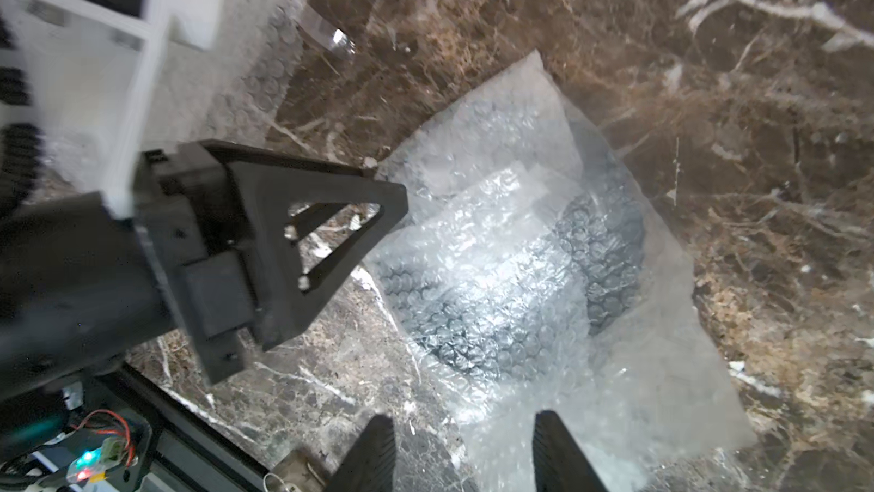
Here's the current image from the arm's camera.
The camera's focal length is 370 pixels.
How far in the gripper's pointing direction does the black dinner plate at (597, 262) lie beyond the fingertips (cm)? Tell me briefly.
11.4 centimeters along the approach axis.
Give the lateral move that would center the gripper on the black dinner plate at (597, 262). Use cm. Tell me briefly.
Maybe 7.5 centimeters to the right.
